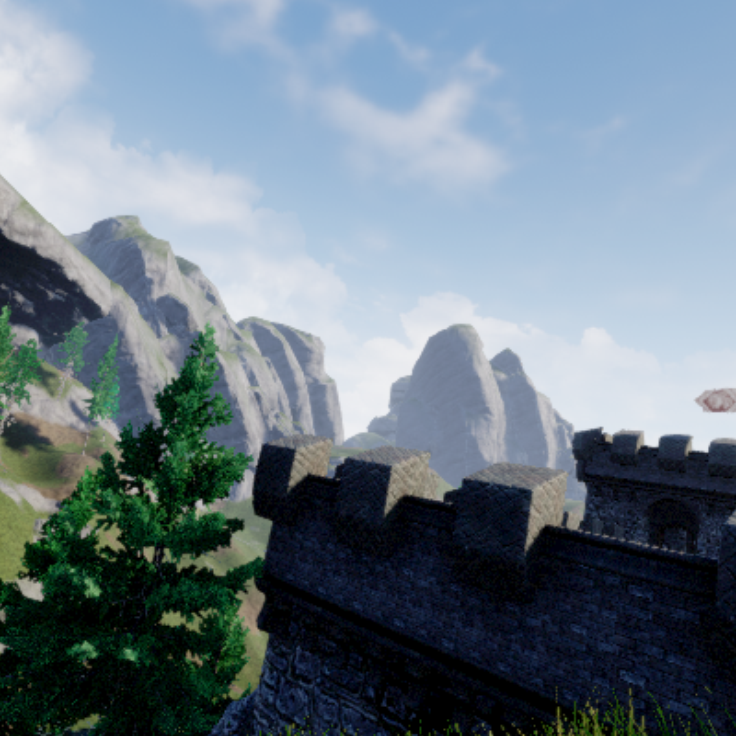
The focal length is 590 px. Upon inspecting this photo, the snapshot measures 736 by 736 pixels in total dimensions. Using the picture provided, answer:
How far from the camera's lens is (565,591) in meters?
9.93

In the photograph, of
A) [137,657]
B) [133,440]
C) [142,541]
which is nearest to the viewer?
[137,657]

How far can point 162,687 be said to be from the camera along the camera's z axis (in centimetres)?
1113

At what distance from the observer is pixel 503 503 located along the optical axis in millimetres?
10446

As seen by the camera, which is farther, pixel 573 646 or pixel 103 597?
pixel 103 597

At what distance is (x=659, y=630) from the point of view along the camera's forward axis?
354 inches

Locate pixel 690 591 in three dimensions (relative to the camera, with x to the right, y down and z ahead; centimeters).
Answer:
(439, 311, 883)

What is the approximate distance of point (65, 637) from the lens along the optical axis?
11316 millimetres

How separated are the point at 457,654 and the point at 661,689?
3208mm

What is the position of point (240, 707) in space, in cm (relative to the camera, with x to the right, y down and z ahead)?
(-341, 882, 1511)

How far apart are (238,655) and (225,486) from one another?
53.4 ft

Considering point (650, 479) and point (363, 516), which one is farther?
point (650, 479)

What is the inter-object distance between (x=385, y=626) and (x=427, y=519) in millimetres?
2260

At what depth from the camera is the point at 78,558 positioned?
41.4ft

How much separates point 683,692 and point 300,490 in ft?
27.3

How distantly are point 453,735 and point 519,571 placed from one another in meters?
3.53

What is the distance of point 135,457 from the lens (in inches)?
536

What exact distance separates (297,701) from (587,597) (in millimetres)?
7380

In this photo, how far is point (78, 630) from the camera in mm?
11524

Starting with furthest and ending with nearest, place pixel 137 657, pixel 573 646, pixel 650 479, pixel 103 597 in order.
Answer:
pixel 650 479 → pixel 103 597 → pixel 137 657 → pixel 573 646

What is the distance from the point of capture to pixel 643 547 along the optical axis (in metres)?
9.45

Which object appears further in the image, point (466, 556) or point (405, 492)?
point (405, 492)

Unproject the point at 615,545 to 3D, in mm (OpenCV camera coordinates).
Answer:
(3739, 2752, 9685)
